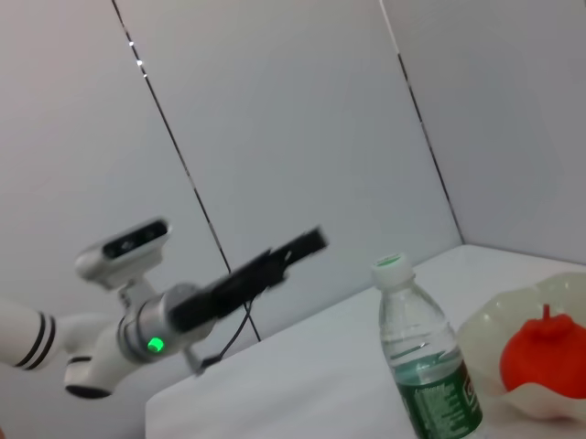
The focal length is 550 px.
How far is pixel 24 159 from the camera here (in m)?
0.808

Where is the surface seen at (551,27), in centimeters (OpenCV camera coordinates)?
(28.1, -21.5, 62.3)

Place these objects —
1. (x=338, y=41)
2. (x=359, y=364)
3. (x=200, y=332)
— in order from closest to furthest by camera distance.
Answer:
(x=200, y=332) → (x=359, y=364) → (x=338, y=41)

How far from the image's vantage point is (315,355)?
774 mm

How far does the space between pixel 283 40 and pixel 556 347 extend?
631 mm

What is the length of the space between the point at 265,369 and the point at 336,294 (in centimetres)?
21.3

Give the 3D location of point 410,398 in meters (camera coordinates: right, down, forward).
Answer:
(0.090, 0.143, 0.449)

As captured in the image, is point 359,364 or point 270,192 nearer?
point 359,364

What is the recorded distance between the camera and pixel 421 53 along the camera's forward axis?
880 mm

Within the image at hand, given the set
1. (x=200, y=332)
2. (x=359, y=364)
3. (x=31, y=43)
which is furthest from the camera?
(x=31, y=43)

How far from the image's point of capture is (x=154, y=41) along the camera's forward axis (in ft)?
2.771

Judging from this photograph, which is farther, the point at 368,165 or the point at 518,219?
the point at 368,165

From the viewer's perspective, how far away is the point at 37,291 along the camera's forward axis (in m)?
0.828

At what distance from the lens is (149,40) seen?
33.19 inches

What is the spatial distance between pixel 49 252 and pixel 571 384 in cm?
70.6

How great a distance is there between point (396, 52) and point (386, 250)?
337 mm

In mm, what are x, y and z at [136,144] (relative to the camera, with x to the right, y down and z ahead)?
(-247, -117, 848)

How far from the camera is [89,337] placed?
54.4 centimetres

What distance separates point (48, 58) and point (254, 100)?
0.302m

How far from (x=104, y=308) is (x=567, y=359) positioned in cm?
65.0

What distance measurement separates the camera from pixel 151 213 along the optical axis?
2.831 feet

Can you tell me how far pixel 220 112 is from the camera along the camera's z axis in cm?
87.7
